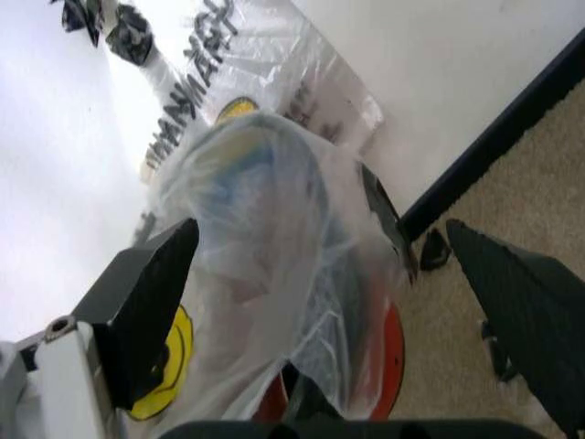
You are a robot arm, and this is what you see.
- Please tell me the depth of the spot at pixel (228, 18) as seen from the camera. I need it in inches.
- 15.1 in
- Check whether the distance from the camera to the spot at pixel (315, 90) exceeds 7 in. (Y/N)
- Y
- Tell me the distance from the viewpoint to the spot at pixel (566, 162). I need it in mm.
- 397 mm
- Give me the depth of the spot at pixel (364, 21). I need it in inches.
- 15.6 in
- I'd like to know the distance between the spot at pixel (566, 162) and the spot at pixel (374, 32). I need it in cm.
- 29.2 cm
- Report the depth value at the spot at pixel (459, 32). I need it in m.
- 0.400 m
